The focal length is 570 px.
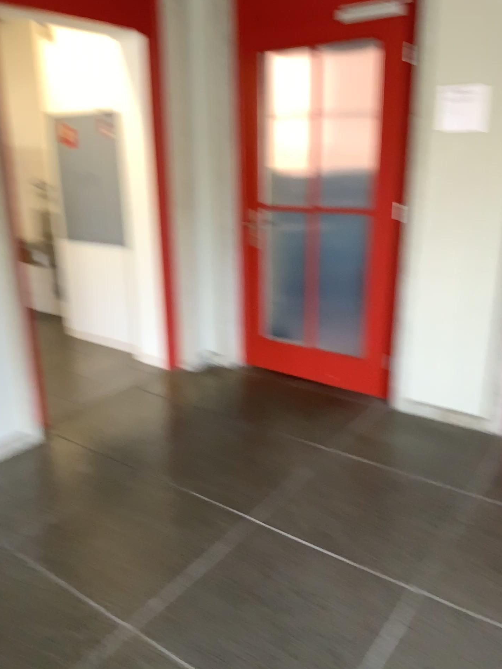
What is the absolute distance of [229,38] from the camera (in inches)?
132

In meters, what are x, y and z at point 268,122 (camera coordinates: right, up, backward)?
(0.11, 1.28, -3.41)

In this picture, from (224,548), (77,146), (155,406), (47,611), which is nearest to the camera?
(47,611)

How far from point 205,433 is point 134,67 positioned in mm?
2240

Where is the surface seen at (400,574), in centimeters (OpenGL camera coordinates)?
(53, -85, -200)

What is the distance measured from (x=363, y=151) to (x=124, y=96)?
1587mm

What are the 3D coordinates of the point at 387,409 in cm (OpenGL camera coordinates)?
(80, -44, -330)

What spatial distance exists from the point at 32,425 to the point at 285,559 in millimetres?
1560

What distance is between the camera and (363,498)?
2.44 m

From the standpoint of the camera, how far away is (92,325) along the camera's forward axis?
458 cm

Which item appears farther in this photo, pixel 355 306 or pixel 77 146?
pixel 77 146

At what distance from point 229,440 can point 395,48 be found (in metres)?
2.18

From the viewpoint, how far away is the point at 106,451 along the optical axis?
113 inches

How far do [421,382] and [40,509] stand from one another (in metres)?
2.06

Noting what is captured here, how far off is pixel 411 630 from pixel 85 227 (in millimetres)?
3516

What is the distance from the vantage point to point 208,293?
382cm

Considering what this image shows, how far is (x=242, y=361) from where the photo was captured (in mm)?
3973

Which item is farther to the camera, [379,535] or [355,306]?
[355,306]

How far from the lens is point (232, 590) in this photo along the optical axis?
76.3 inches

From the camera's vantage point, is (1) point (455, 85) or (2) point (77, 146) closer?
(1) point (455, 85)

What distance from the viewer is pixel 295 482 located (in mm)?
2565

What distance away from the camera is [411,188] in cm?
295

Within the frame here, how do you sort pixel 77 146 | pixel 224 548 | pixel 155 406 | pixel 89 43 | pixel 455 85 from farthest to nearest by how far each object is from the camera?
1. pixel 77 146
2. pixel 89 43
3. pixel 155 406
4. pixel 455 85
5. pixel 224 548
